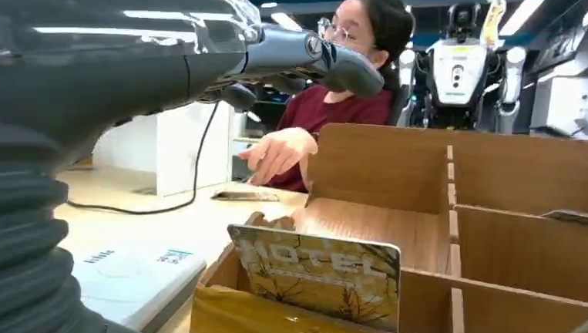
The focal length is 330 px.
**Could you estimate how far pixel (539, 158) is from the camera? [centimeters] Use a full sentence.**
Pixel (539, 158) lies at roughly 21.3 centimeters from the camera.

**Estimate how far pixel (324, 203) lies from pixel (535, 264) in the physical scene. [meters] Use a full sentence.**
The Euclidean distance from pixel (535, 264) to pixel (324, 203) measures 0.138 meters.

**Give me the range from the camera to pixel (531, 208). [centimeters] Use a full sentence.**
The camera is separated from pixel (531, 208) by 21.7 centimeters.

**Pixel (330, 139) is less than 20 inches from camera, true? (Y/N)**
Y

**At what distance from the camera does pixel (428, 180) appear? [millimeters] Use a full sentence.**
Relative to the camera, pixel (428, 180) sits at a depth of 238 millimeters.

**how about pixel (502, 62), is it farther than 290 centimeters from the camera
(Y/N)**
N

